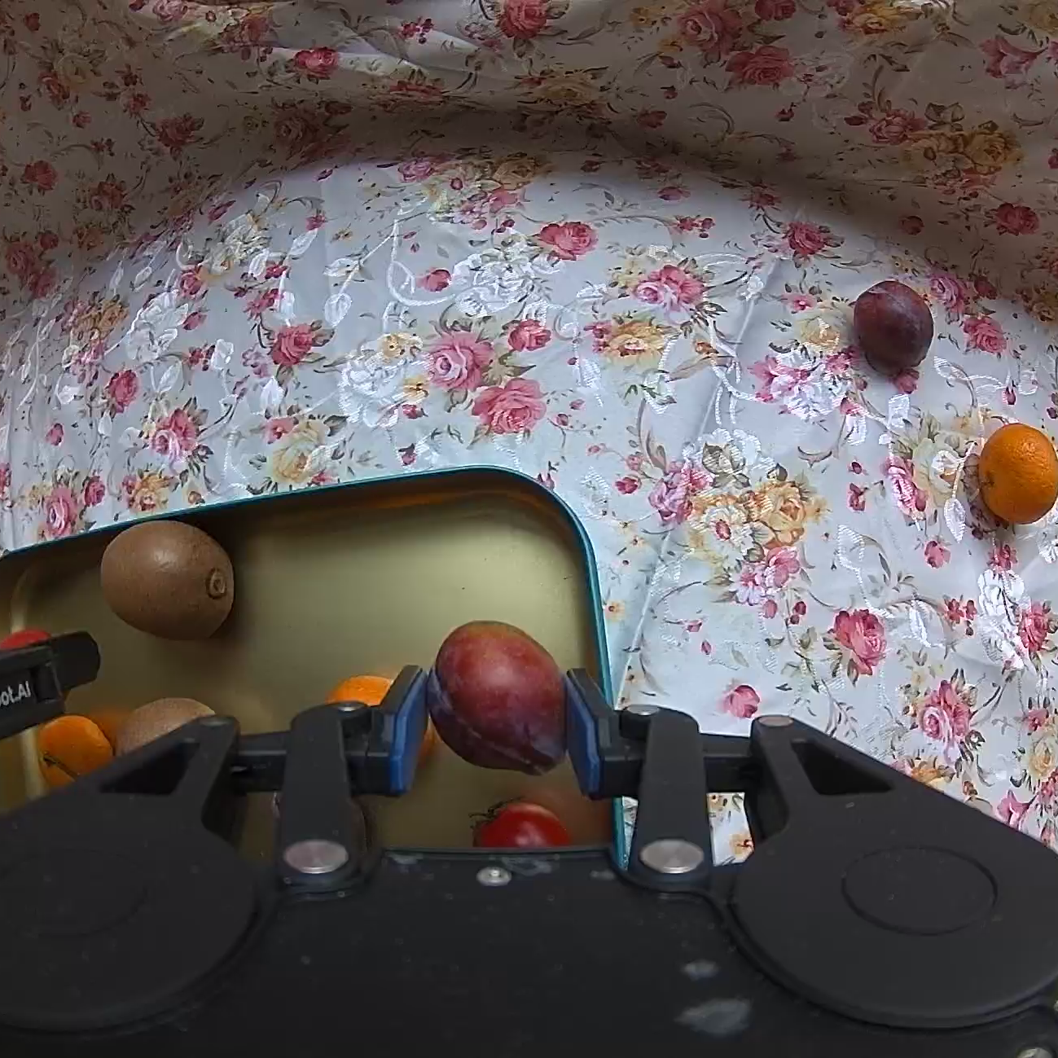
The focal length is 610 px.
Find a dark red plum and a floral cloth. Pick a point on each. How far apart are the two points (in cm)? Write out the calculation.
Dark red plum: pixel (498, 707), depth: about 13.0 cm
Floral cloth: pixel (481, 366), depth: about 25.2 cm
Gap across the image: about 10.9 cm
Depth gap = 25.2 - 13.0 = 12.2 cm
Distance = sqrt(gap across the image^2 + depth gap^2) = sqrt(10.9^2 + 12.2^2) = 16.4 cm
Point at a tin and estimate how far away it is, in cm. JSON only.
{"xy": [399, 555], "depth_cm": 24.2}
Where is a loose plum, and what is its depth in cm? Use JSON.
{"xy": [893, 325], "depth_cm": 20.6}
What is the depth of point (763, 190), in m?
0.255
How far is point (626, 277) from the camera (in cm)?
25.2
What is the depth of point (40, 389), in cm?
29.5
